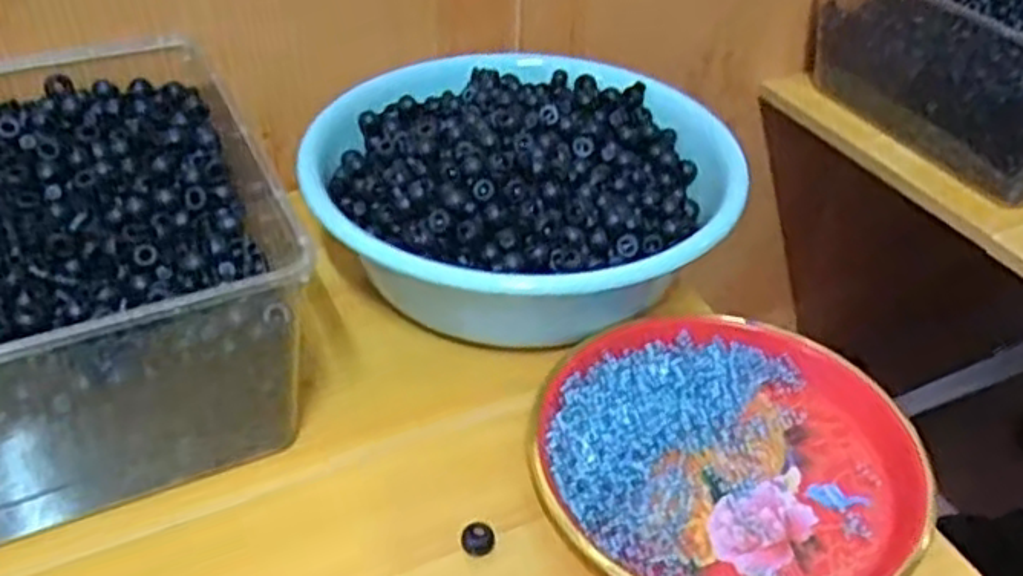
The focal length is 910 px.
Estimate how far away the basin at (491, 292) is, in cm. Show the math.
Opposite edges: (300, 191), (749, 191)
True size ≈ 32.6 cm
Apparent size = 749 - 300 = 449 px
Depth = focal length * true size / apparent size = 910 * 32.6 / 449 = 66.1 cm
